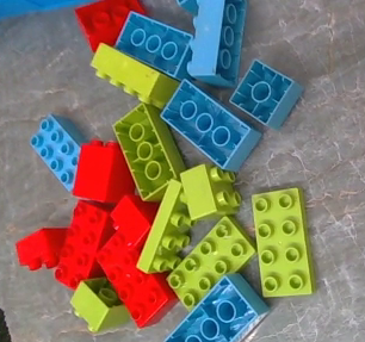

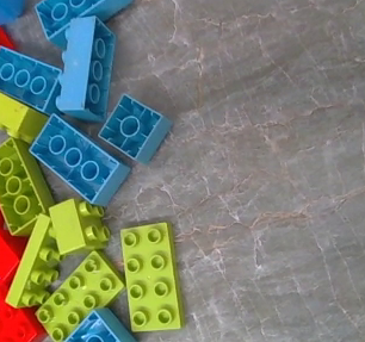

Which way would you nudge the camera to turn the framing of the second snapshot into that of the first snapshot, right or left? left
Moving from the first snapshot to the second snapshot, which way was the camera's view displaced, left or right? right
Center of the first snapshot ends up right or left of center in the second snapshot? left
